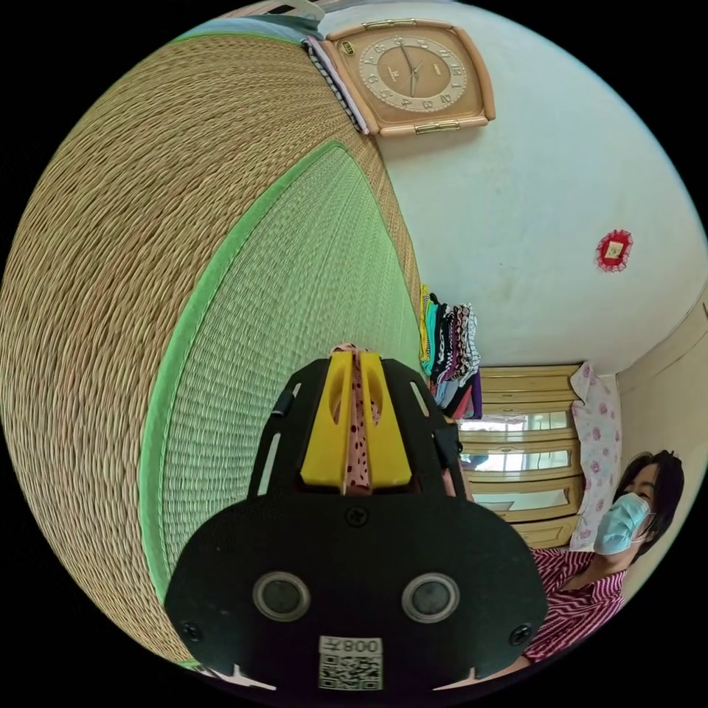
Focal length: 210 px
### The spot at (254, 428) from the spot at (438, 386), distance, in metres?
1.500

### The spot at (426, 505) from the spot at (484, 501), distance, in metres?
2.239

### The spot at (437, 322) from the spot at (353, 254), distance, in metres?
0.798

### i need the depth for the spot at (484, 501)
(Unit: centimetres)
144.0

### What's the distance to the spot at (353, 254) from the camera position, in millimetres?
314

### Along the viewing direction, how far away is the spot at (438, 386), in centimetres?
146.9

